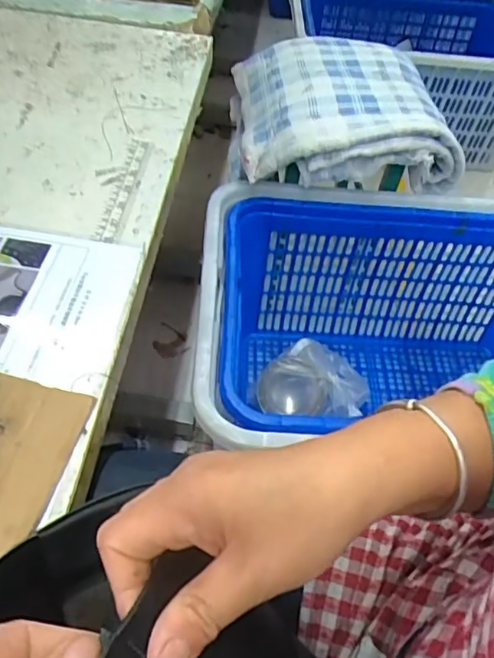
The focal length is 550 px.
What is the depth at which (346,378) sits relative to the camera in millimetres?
1189

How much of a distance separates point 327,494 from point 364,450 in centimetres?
3.1

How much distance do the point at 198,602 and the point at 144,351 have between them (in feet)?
3.617

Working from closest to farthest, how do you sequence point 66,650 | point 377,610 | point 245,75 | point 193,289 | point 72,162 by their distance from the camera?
point 66,650
point 377,610
point 72,162
point 245,75
point 193,289

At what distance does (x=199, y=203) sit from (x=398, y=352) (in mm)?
831

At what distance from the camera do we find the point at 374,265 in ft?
4.002

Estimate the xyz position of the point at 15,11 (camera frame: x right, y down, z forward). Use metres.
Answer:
(-0.324, -0.444, 0.744)

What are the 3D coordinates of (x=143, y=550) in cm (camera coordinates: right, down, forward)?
(-4.5, 9.6, 24.6)

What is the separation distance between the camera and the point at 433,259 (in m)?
1.205

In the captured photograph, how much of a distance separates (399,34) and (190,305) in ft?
4.711

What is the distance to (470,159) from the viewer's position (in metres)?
1.862

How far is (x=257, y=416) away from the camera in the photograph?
78.8 cm

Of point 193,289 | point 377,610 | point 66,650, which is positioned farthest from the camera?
point 193,289

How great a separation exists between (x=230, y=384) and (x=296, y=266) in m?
0.481

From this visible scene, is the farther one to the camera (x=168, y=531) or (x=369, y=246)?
(x=369, y=246)

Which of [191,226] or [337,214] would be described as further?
[191,226]

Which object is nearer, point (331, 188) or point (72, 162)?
point (72, 162)

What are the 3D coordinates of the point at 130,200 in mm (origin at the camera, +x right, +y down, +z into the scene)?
(-113, -125, 530)

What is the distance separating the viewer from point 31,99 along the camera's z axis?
0.617m

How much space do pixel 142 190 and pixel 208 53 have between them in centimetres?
31.2

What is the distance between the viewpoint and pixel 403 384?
131.6 centimetres

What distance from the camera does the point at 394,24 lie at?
199.4cm

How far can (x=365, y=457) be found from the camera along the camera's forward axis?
26.0 cm
